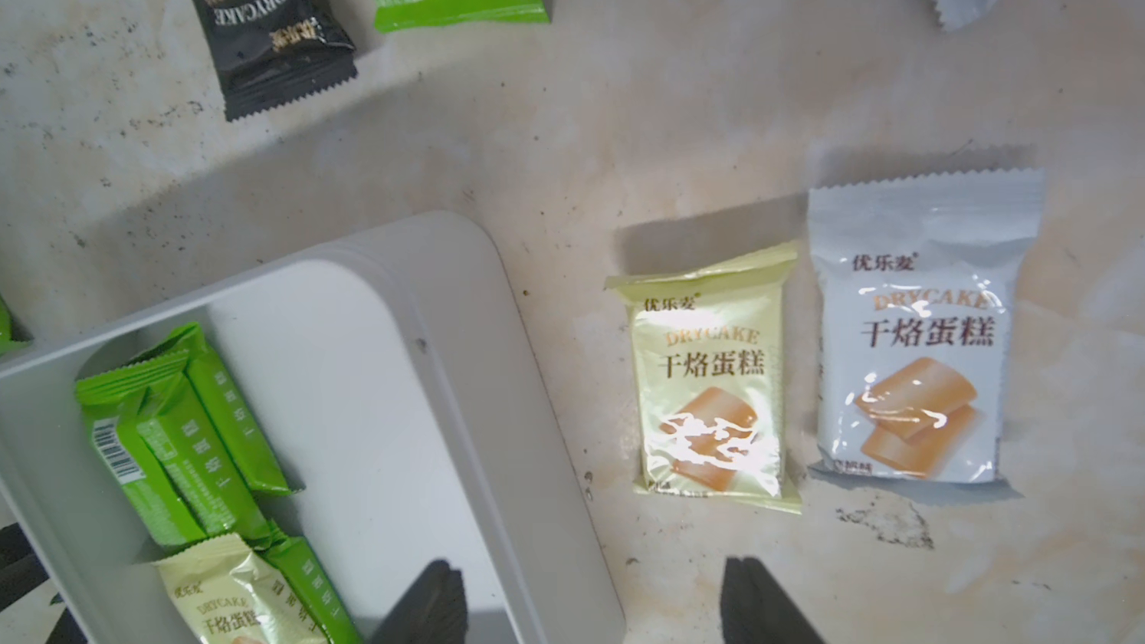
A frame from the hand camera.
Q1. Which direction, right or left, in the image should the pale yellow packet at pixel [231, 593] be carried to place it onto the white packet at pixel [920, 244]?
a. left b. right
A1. b. right

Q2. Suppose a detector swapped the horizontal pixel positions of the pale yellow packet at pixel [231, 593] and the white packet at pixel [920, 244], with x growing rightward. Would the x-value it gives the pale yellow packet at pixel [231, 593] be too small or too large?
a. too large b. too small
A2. a. too large

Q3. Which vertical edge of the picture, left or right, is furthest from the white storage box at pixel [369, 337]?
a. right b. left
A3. a. right

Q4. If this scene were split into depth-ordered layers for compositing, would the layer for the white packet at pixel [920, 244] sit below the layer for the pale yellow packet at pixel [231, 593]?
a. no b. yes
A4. a. no

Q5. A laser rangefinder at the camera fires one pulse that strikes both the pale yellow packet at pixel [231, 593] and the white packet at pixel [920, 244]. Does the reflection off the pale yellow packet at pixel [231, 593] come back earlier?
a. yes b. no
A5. b. no

